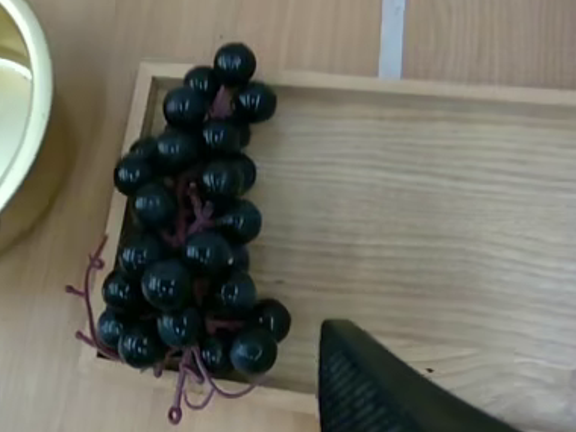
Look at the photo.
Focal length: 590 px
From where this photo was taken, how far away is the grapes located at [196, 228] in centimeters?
about 25.9 cm
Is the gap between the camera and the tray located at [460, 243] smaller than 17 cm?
no
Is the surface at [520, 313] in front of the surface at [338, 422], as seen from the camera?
no
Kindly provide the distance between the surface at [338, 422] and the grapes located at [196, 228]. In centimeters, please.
about 16.5 cm
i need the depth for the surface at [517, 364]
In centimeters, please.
about 27.3 cm
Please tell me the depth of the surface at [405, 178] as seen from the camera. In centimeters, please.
about 29.4 cm
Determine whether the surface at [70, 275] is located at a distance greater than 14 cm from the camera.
yes
